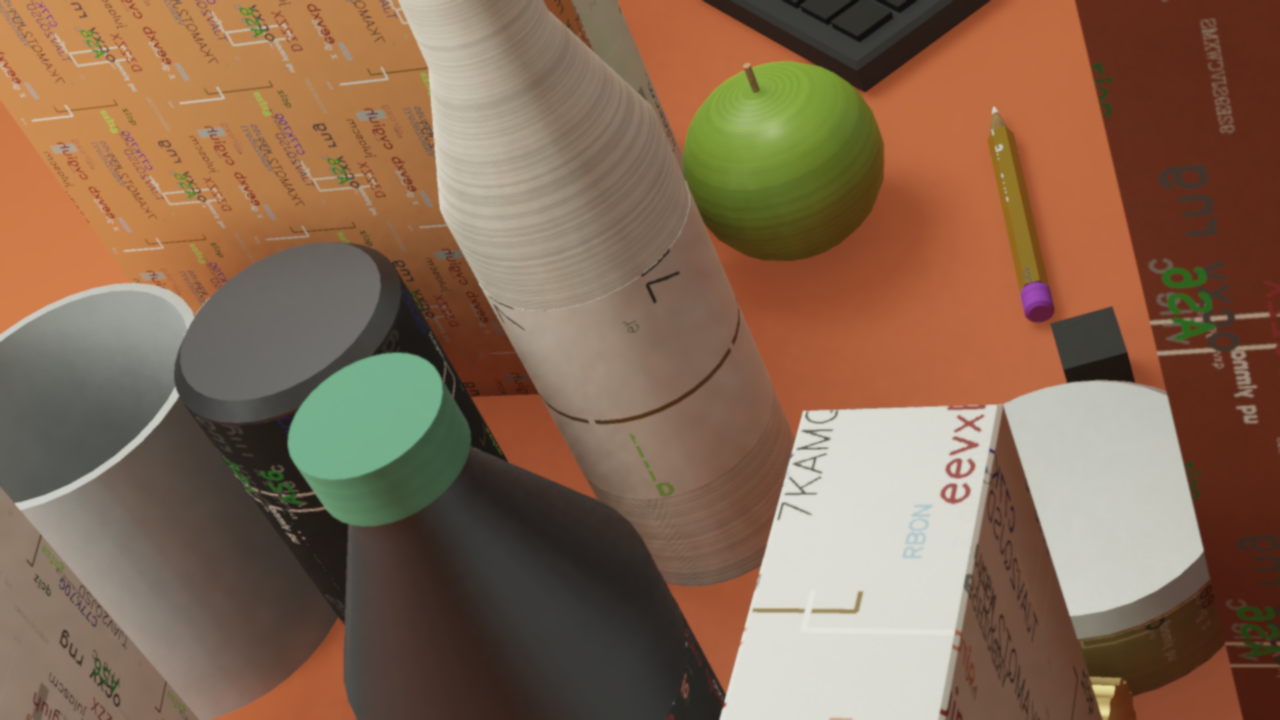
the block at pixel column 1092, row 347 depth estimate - 55.3 centimeters.
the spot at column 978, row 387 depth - 58.7 centimeters.
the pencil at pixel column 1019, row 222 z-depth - 61.8 centimeters.
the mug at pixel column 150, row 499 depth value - 54.4 centimeters.
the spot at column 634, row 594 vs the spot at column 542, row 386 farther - The spot at column 542, row 386.
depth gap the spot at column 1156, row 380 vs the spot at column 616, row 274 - 7.7 centimeters.
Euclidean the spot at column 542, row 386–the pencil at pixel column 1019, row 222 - 17.8 centimeters.
